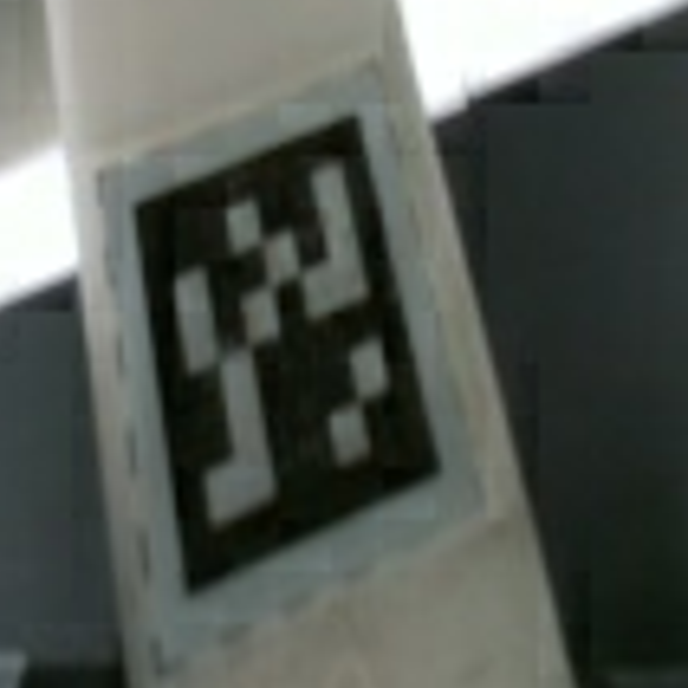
does the point at (574, 340) exceed 50 cm in distance from the camera
Return a boolean.

False

Please compute the straight-line distance between the point at (275, 35) and the point at (574, 340). Measure in centimetres. No need to be exact. Just the number.

21

In terms of depth, which comes first from the camera: the point at (392, 671) or the point at (94, 554)?

point at (392, 671)

How far is the point at (210, 528) from me, looking through this camera? Measure in centimetres. No need to be exact. Just the number.

8

Estimate the distance between the camera and the point at (483, 321). Measure in centimetres. No need to be exact. Just the number.

28

